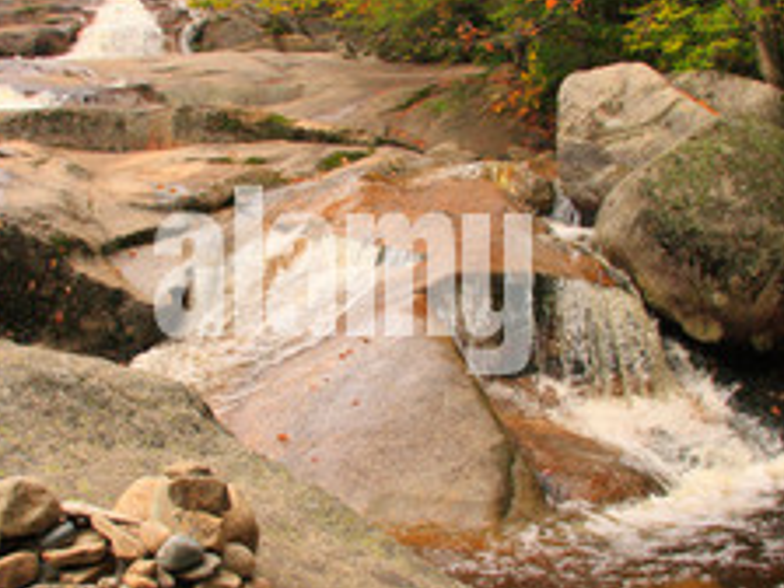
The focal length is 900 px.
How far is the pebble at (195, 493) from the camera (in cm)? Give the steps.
Endpoints: (168, 487), (229, 498)
True size ≈ 17.3 cm
Apparent size = √((229 − 168)² + (498 − 487)²) = 62 px
Depth = focal length × true size / apparent size = 900 × 17.3 / 62 = 251.1 cm
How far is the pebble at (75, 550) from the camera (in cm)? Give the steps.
Endpoints: (49, 565), (105, 538)
True size ≈ 15.3 cm
Apparent size = √((105 − 49)² + (565 − 538)²) = 62 px
Depth = focal length × true size / apparent size = 900 × 15.3 / 62 = 222.1 cm
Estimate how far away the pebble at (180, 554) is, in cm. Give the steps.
Endpoints: (155, 554), (206, 554)
True size ≈ 12.7 cm
Apparent size = 206 − 155 = 51 px
Depth = focal length × true size / apparent size = 900 × 12.7 / 51 = 224.1 cm
